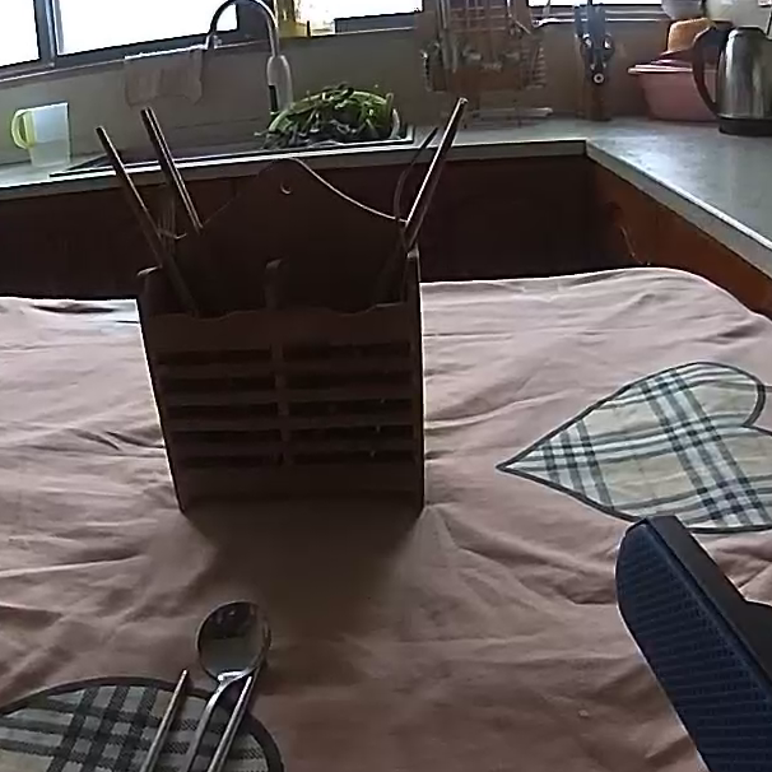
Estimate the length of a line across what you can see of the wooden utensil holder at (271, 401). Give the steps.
Real span ≈ 14.4 cm
Opposite edges: (156, 397), (422, 378)
Span in the image = √((422 − 156)² + (397 − 378)²) = 267 px
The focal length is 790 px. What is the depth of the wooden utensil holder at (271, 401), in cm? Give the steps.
Distance = focal length × real span ÷ span in the image = 790 × 14.4 ÷ 267 = 42.6 cm
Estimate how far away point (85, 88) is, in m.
2.176
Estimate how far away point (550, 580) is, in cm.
33.5
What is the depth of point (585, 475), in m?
0.422
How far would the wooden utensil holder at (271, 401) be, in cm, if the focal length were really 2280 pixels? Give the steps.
Distance = focal length × real span ÷ span in the image = 2280 × 14.4 ÷ 267 = 123.0 cm
